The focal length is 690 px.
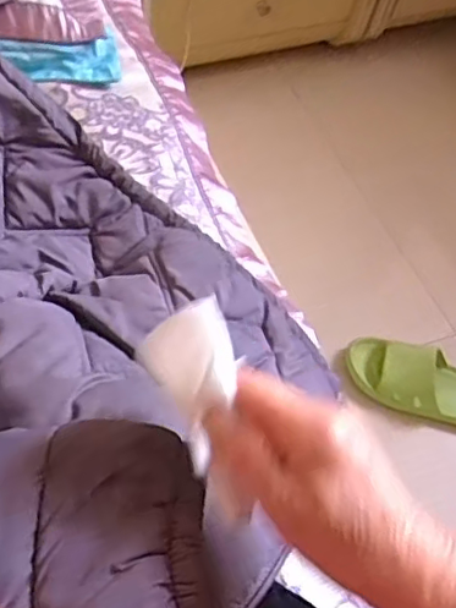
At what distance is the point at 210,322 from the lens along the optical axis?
12.55 inches

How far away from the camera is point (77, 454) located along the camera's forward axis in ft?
1.126

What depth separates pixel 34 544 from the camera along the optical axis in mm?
317

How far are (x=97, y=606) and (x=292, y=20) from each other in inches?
46.63

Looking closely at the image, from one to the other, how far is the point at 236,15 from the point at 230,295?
87.1cm

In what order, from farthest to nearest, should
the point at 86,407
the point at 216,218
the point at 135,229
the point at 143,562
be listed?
the point at 216,218 → the point at 135,229 → the point at 86,407 → the point at 143,562

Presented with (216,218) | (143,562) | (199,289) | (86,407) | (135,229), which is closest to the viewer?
(143,562)

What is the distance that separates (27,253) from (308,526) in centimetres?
32.9

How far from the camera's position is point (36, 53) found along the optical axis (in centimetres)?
70.5

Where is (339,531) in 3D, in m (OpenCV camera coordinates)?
(0.044, 0.093, 0.289)

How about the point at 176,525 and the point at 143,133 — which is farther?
the point at 143,133

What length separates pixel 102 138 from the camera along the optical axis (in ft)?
2.225

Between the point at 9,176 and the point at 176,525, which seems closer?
the point at 176,525

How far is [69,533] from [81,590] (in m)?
0.027

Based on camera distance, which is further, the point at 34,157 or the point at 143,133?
the point at 143,133

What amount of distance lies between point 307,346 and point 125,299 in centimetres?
16.4

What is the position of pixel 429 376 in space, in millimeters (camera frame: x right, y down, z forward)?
(273, 101, 1000)

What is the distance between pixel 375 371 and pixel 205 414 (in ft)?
2.450

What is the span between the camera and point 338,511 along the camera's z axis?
29.1cm

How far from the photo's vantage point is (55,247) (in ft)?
1.806

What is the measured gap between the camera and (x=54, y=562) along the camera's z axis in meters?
0.308

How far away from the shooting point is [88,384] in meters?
0.416

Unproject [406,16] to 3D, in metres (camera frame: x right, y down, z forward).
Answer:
(0.330, -0.544, 1.366)
